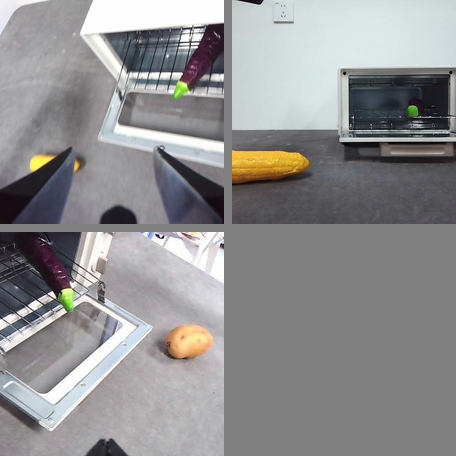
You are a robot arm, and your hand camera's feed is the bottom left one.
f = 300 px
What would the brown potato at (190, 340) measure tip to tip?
91 millimeters
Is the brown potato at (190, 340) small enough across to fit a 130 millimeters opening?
yes
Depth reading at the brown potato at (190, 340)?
557 millimeters
